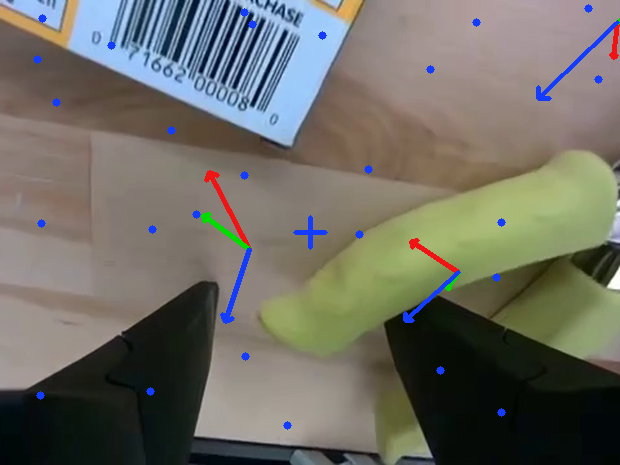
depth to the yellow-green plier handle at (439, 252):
9 centimeters
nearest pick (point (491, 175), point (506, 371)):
point (506, 371)
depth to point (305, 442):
13 centimeters
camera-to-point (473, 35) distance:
8 centimeters
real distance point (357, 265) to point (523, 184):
4 centimeters
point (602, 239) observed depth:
9 centimeters
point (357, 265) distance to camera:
9 centimeters
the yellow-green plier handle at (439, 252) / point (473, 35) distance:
4 centimeters
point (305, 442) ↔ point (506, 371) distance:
8 centimeters
